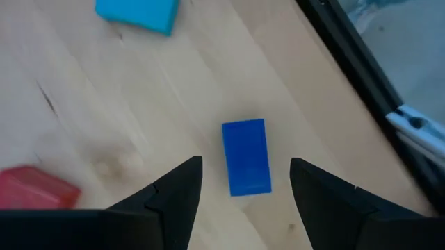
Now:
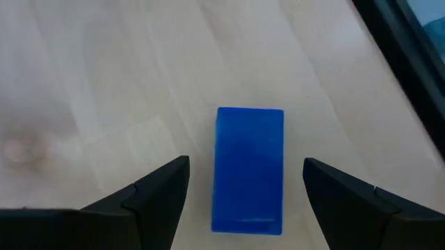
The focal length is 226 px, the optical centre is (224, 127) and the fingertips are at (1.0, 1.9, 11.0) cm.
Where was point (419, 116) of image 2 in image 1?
[363, 101]
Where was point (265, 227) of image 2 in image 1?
[260, 190]
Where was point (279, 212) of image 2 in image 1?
[269, 180]
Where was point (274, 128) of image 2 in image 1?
[258, 133]
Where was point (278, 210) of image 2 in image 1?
[267, 178]
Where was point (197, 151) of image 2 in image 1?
[214, 151]
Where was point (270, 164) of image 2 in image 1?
[260, 155]
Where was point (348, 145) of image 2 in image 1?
[312, 132]
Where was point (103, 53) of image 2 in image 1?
[138, 96]
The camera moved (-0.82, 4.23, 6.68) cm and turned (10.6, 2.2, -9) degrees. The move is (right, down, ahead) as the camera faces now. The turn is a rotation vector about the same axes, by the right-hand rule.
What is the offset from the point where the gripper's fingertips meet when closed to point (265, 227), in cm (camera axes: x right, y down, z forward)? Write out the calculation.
Same point in image 1: (260, 190)
Lens distortion: small
With the camera's turn undone = (260, 190) rotated by (-10.6, -2.2, 9) degrees = (239, 242)
Disparity in x = 239 - 265 = -26 px
Pixels from centre = 239 - 224 = 15 px
Depth = (focal length * move right - pixels from centre * move ahead) / disparity = (226 * (-0.82) - 15 * 6.68) / (-26) = (-185.32 - 100.2) / (-26) = -285.52 / (-26) = 11.0 cm
Right of the camera = (x - centre x) * depth / focal length = (265 - 224) * 11.0 / 226 = 2.0 cm
Down from the camera = (y - centre y) * depth / focal length = (227 - 127) * 11.0 / 226 = 4.9 cm
Offset = (right, down, depth) - fingertips = (2.0, 4.9, 11.0) - (1.0, 1.9, 11.0) = (1.0, 3.0, 0.0) cm
Would the fingertips close on that exact spot? no
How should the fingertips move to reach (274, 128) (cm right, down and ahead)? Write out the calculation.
Same point in image 1: (258, 133)
Lens distortion: small
With the camera's turn undone = (258, 133) rotated by (-10.6, -2.2, 9) degrees = (245, 180)
Disparity in y = 180 - 128 = 52 px
Pixels from centre = 180 - 127 = 53 px
Depth = (focal length * move down - pixels from centre * move ahead) / disparity = (226 * 4.23 - 53 * 6.68) / 52 = (955.98 - 354.04) / 52 = 601.94 / 52 = 11.6 cm
Right of the camera = (x - centre x) * depth / focal length = (274 - 224) * 11.6 / 226 = 2.6 cm
Down from the camera = (y - centre y) * depth / focal length = (128 - 127) * 11.6 / 226 = 0.1 cm
Offset = (right, down, depth) - fingertips = (2.6, 0.1, 11.6) - (1.0, 1.9, 11.0) = (1.6, -1.8, 0.6) cm
Would the fingertips close on that exact spot? maybe
